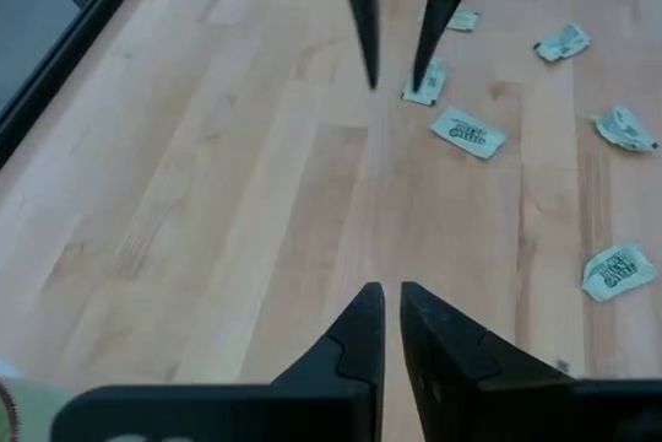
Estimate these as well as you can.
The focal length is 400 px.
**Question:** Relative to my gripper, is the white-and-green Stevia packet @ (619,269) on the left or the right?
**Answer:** Right.

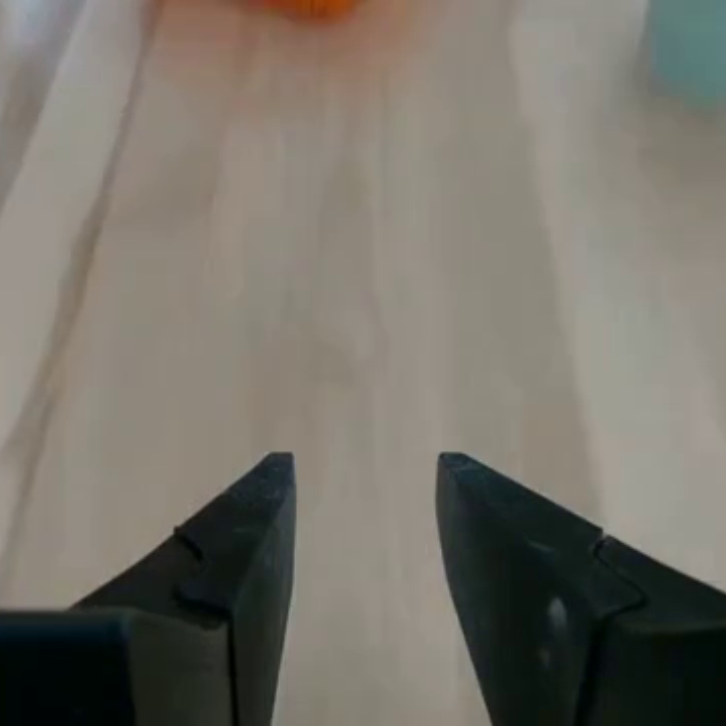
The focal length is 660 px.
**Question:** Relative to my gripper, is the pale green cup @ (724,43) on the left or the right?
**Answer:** Right.

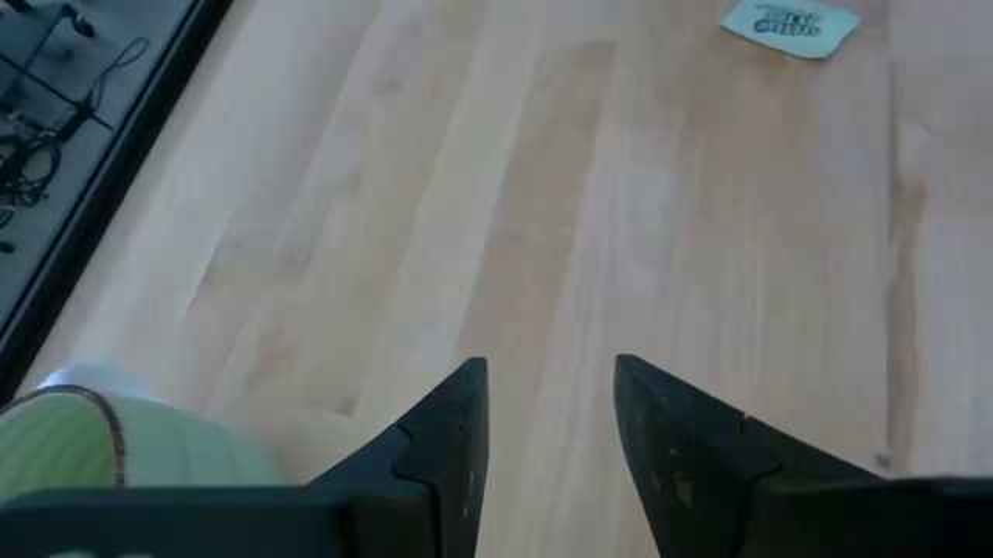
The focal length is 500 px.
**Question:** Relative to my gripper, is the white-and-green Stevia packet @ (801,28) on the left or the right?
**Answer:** Right.

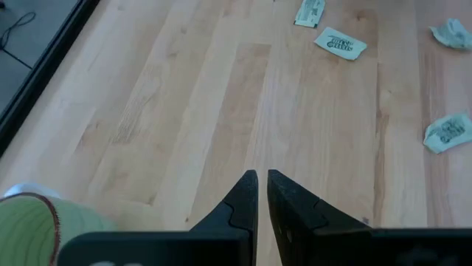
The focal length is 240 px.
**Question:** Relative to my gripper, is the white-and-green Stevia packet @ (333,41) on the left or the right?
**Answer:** Right.

